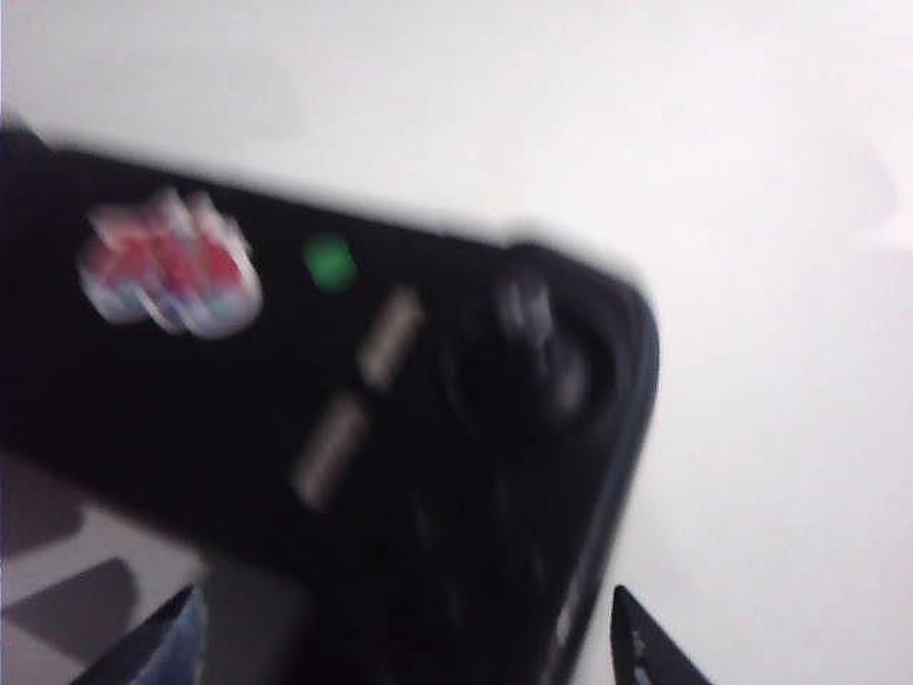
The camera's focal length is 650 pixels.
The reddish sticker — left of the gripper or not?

yes

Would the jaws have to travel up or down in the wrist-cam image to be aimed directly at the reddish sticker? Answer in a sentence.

Move up in the image.

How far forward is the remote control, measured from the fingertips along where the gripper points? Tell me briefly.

Approximately 3.1cm.

